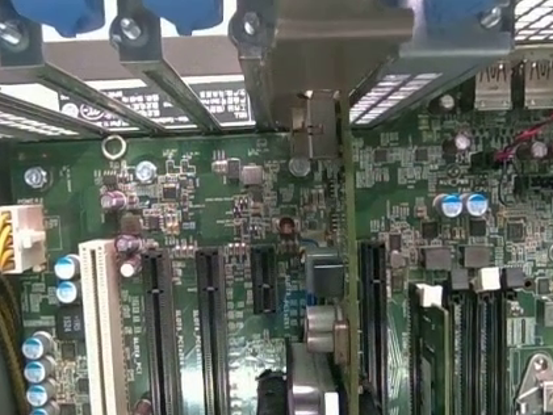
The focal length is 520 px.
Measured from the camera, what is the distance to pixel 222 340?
0.198 m

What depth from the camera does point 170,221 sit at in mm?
198

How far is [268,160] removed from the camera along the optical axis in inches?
7.79

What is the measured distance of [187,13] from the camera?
0.082 metres

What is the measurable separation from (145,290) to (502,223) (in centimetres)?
14.0

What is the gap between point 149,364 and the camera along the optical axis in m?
0.197

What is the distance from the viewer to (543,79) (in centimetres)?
18.2

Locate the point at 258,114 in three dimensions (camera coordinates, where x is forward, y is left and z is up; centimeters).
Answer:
(16.7, 0.6, 2.9)

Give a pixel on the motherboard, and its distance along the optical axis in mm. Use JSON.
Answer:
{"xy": [195, 214], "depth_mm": 198}

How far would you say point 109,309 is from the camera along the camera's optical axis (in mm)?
189

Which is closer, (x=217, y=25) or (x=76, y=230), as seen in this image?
(x=217, y=25)

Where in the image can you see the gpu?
(350, 304)

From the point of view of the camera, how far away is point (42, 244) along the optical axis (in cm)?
19.3

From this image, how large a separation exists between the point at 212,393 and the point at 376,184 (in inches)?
4.05

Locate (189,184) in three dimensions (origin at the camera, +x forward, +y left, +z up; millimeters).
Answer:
(198, 33, 9)

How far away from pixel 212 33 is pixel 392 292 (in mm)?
139

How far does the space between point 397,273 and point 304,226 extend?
0.134ft

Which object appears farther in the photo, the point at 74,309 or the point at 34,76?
the point at 74,309

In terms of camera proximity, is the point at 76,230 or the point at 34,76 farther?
the point at 76,230
